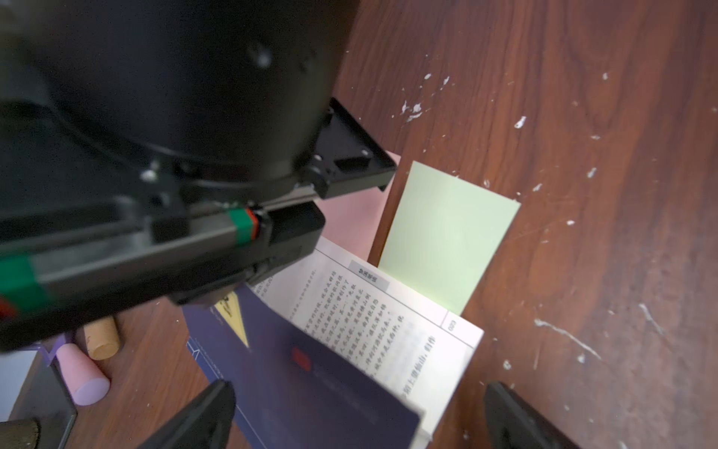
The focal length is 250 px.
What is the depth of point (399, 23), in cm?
19.8
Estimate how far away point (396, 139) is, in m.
0.174
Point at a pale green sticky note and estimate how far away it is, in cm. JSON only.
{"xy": [447, 232], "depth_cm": 14.4}
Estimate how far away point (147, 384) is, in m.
0.232
